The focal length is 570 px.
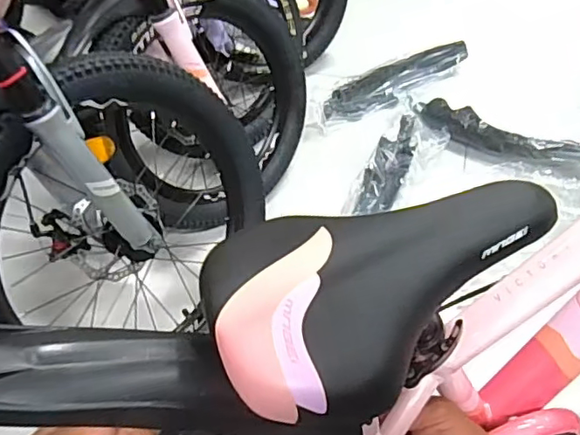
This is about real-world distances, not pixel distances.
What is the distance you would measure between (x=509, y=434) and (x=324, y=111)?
0.84 meters

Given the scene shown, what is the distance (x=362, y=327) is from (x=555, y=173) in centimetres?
96.7

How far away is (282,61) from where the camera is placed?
1071 mm

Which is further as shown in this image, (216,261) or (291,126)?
(291,126)

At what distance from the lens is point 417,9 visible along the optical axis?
1.57 meters

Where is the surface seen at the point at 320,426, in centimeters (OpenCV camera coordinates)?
(2.6, 16.8, 46.0)

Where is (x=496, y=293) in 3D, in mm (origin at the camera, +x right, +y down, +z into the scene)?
(171, 62, 456)

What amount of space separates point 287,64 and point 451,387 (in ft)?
2.42

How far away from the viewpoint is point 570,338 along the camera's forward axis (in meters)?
0.53

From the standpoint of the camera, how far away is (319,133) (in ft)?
4.11

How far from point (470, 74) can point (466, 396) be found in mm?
1082

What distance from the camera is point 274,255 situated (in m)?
0.36

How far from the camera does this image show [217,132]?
2.955 feet

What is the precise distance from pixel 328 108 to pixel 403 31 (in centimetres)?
43.9

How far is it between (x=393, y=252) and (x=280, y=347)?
3.57 inches

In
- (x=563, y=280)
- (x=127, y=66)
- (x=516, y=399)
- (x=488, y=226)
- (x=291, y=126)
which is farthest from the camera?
(x=291, y=126)

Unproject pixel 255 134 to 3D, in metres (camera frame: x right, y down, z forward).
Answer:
(-0.064, -0.169, 1.158)

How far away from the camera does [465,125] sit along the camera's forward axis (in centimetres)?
120.2

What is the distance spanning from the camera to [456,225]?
358 millimetres

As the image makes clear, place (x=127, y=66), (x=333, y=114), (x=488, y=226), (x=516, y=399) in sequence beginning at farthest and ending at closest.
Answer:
(x=333, y=114)
(x=127, y=66)
(x=516, y=399)
(x=488, y=226)

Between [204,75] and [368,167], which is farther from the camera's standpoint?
[368,167]

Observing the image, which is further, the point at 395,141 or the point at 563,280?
the point at 395,141

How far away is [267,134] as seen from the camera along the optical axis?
3.749ft
